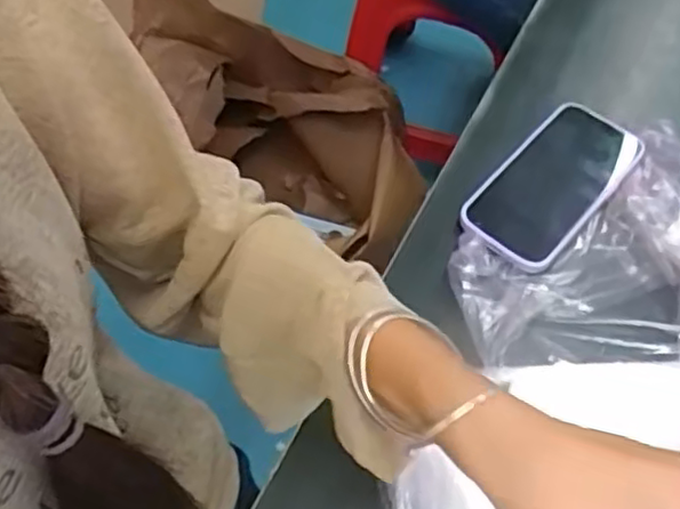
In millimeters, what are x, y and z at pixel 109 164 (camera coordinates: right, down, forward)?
(-104, -40, 334)

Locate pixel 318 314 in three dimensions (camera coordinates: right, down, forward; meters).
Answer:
(-0.010, 0.028, 0.342)

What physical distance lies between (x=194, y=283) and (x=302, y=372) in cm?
8.0

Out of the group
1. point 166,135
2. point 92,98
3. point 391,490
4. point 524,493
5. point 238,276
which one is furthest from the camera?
point 391,490

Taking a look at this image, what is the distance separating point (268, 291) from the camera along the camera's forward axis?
0.375 metres

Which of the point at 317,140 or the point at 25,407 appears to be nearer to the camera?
the point at 25,407

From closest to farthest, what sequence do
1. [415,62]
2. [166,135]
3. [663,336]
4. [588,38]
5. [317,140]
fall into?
1. [166,135]
2. [663,336]
3. [588,38]
4. [317,140]
5. [415,62]

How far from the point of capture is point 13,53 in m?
0.273

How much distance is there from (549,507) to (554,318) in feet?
0.851

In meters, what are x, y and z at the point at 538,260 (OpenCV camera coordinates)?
(0.140, 0.004, 0.511)

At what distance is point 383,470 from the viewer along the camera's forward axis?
1.200 ft

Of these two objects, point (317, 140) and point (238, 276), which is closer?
point (238, 276)

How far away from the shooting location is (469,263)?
50.2 centimetres

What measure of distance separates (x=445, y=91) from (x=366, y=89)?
50.0cm

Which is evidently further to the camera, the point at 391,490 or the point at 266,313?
the point at 391,490

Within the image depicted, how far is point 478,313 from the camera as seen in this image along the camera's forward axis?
0.483 m

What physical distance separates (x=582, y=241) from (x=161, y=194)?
307mm

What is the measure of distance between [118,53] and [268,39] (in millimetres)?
951

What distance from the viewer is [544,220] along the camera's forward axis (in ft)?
1.727

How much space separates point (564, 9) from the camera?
0.655 m

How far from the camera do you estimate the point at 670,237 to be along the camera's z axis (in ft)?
1.695

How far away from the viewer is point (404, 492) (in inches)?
16.73

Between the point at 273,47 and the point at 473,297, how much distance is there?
86.2 cm
